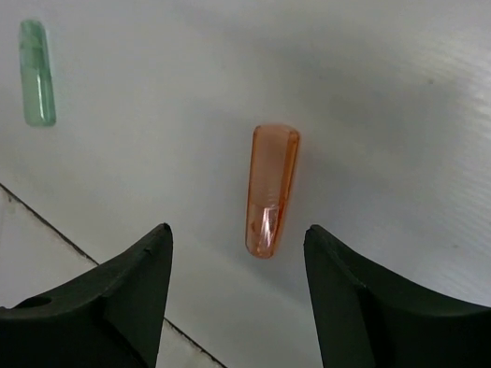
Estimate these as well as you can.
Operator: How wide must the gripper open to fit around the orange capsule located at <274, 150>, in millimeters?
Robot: 24
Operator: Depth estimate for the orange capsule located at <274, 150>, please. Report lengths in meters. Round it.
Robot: 0.21
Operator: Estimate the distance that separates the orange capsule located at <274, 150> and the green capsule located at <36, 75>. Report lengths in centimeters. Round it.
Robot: 22
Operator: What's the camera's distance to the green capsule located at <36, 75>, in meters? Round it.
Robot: 0.30
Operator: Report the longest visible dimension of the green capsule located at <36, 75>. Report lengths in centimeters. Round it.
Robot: 9
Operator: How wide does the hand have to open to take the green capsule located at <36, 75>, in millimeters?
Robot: 24
